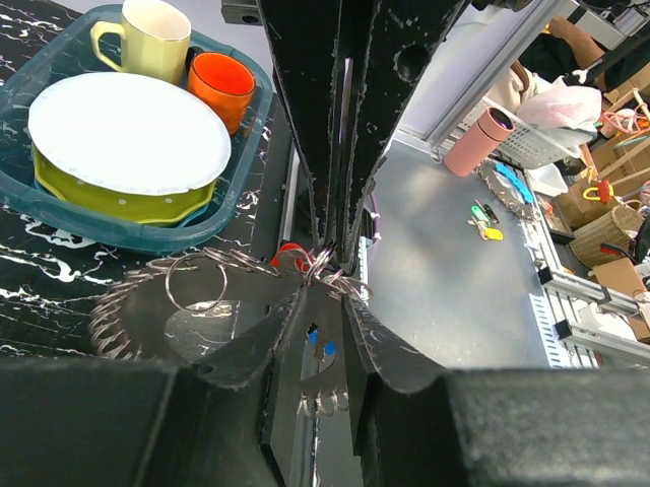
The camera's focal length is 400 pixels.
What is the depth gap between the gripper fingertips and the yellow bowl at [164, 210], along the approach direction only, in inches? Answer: 8.8
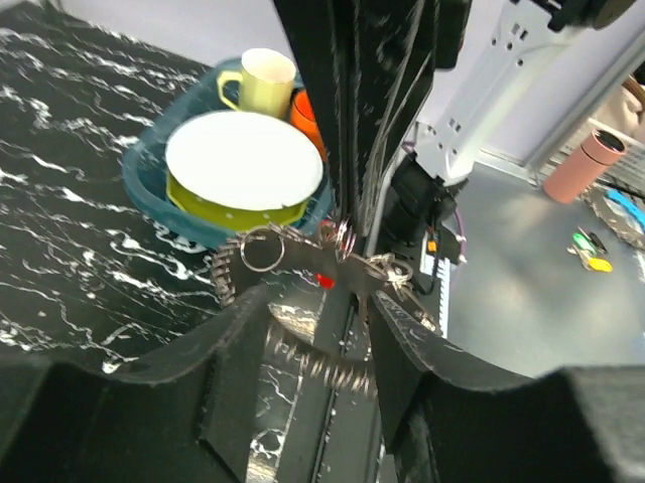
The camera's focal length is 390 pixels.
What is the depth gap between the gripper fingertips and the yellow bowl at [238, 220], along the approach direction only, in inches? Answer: 10.0
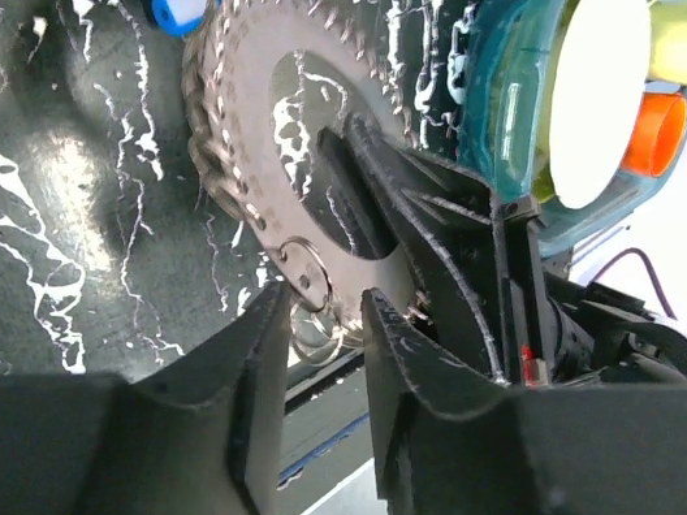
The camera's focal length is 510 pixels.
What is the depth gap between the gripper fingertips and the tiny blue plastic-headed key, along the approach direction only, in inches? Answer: 5.7
